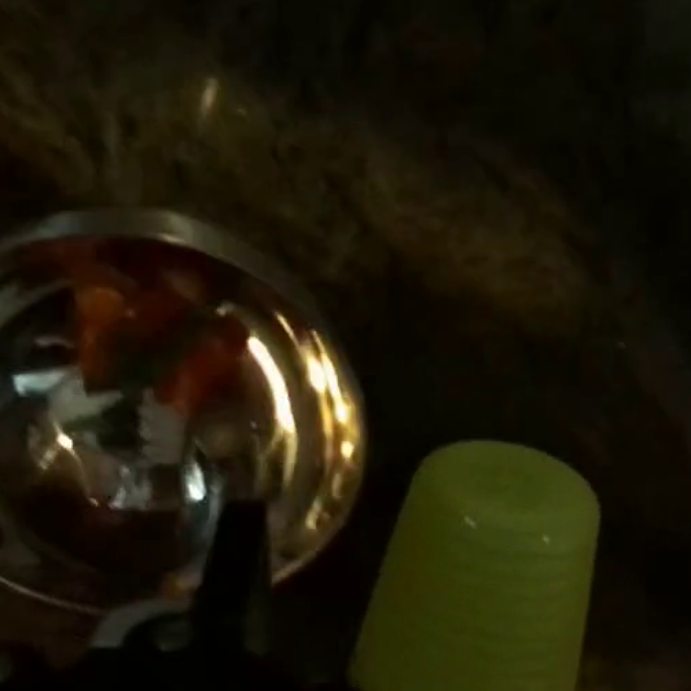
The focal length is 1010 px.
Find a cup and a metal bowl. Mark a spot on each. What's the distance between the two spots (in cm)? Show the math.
Cup: at (484, 596), depth ≈ 29.0 cm
Metal bowl: at (133, 418), depth ≈ 28.8 cm
Difference in the image plane ≈ 11.3 cm
Depth difference = 29.0 − 28.8 = 0.2 cm
Straight-line distance = √(difference in the image plane² + depth difference²) = √(11.3² + 0.2²) = 11.3 cm
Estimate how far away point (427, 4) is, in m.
0.26
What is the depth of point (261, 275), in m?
0.29
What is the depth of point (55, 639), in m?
0.38
